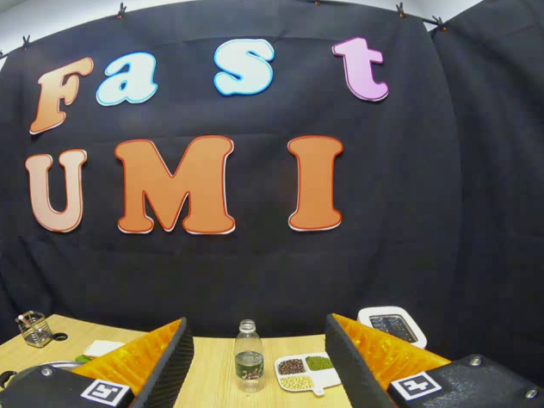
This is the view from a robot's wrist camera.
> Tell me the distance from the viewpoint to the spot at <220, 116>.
75.7 cm.
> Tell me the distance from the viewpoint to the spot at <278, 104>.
77.5 cm.
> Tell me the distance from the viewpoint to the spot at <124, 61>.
68.1 cm.
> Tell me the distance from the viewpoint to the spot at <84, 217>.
70.1 cm.
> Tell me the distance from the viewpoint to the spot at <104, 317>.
73.5 cm.
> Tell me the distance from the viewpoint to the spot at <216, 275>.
77.9 cm.
